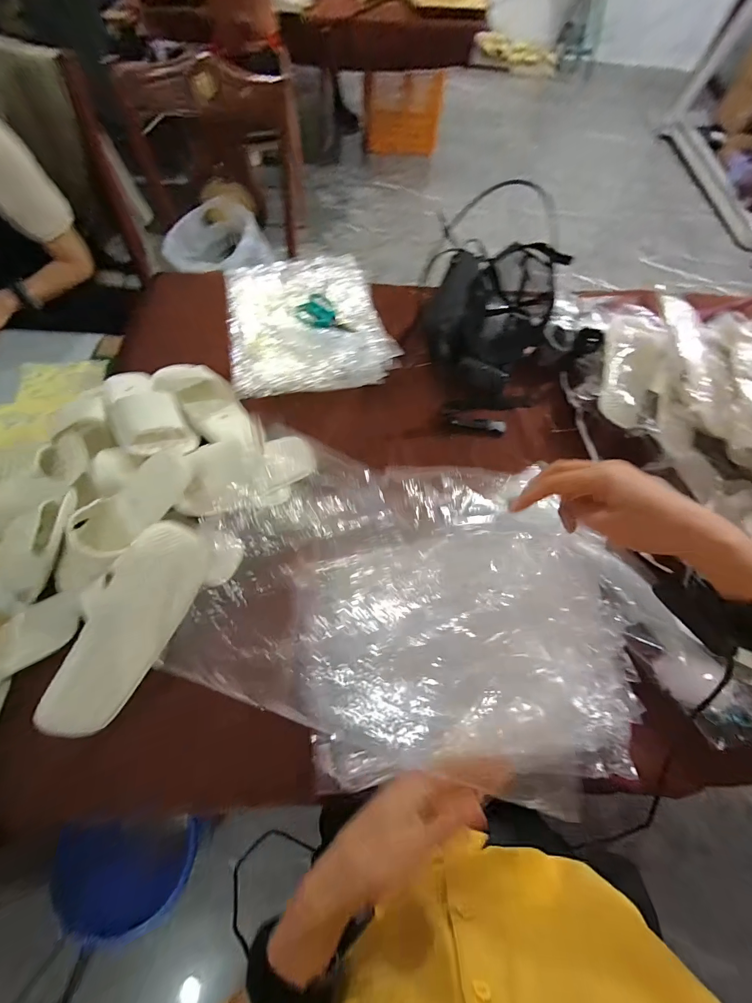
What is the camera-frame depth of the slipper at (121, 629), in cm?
52.9
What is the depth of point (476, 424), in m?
0.727
